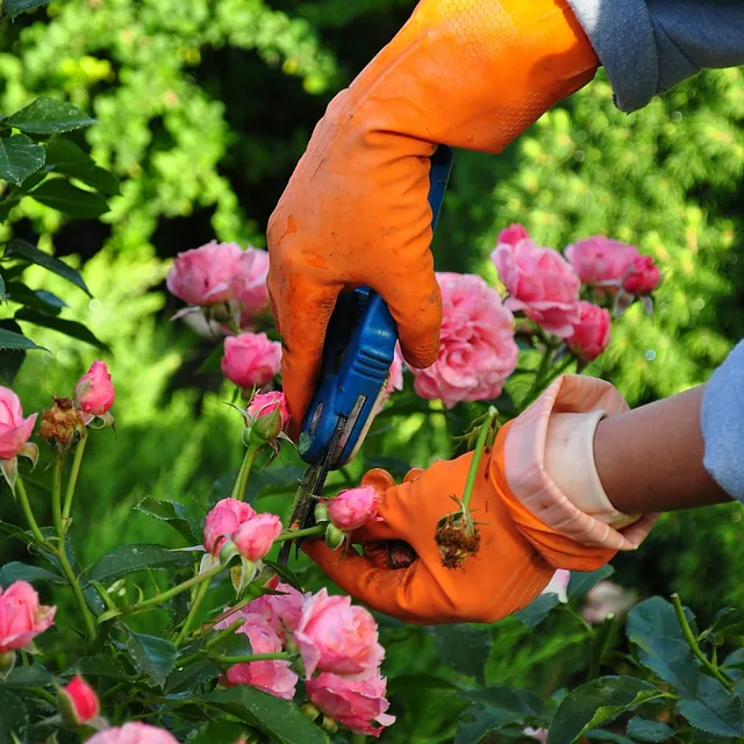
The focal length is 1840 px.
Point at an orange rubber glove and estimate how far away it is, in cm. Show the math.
Location: (481, 573)
Edges: (307, 552), (614, 550)
Span in pixels = √((614 − 307)² + (552 − 550)²) = 307 px
Actual span ≈ 15.4 cm
Distance from the camera = focal length × actual span / span in pixels = 1840 × 15.4 / 307 = 92.3 cm
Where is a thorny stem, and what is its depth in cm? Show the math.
Location: (695, 645)
Edges: (672, 594), (729, 689)
Span in pixels = √((729 − 672)² + (689 − 594)²) = 111 px
Actual span ≈ 6.0 cm
Distance from the camera = focal length × actual span / span in pixels = 1840 × 6.0 / 111 = 99.5 cm
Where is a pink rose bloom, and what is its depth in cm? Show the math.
Location: (470, 343)
Edges: (459, 401), (479, 277)
Span in pixels = √((479 − 459)² + (401 − 277)²) = 126 px
Actual span ≈ 7.4 cm
Distance from the camera = focal length × actual span / span in pixels = 1840 × 7.4 / 126 = 108.1 cm
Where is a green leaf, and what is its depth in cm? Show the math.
Location: (135, 562)
Edges: (83, 574), (192, 553)
Span in pixels = √((192 − 83)² + (574 − 553)²) = 111 px
Actual span ≈ 5.1 cm
Distance from the camera = focal length × actual span / span in pixels = 1840 × 5.1 / 111 = 84.5 cm
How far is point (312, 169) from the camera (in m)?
0.953
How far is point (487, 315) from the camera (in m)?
1.082
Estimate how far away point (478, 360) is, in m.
1.068
